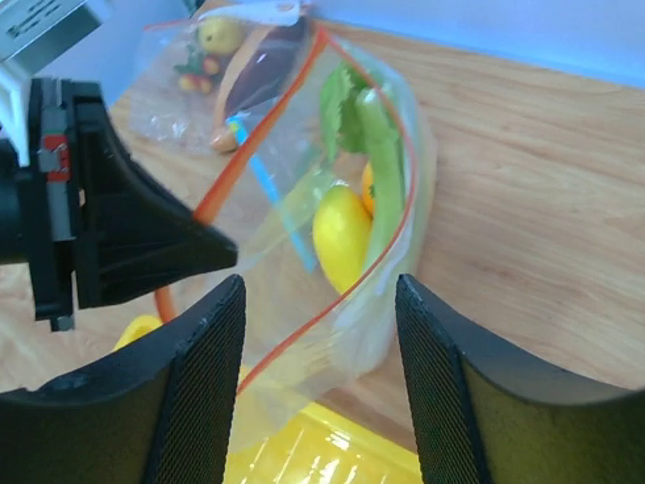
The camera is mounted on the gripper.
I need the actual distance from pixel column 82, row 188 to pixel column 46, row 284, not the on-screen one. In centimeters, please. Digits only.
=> 4.4
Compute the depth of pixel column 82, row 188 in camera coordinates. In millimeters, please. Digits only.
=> 210
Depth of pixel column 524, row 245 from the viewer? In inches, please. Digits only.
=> 19.3
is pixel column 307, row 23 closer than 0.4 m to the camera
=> No
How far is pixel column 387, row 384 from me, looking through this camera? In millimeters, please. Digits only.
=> 468
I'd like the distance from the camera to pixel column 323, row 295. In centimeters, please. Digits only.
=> 52.6
